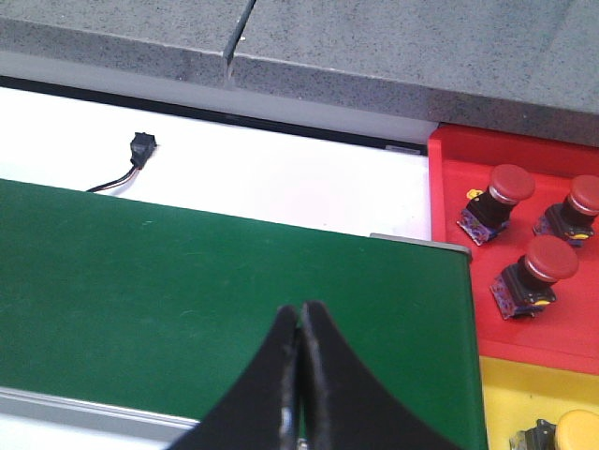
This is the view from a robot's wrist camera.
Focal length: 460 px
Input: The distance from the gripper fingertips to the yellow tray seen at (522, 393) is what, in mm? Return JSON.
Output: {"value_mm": 313}
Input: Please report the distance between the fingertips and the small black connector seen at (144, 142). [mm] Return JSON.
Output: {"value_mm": 408}
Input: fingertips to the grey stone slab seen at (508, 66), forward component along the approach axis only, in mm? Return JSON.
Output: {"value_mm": 392}
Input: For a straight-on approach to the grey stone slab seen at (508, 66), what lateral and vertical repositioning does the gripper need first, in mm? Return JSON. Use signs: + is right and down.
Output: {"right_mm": 206, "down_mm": -46}
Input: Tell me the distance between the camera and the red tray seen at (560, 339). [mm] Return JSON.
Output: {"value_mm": 386}
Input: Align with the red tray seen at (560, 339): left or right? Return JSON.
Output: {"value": "right"}
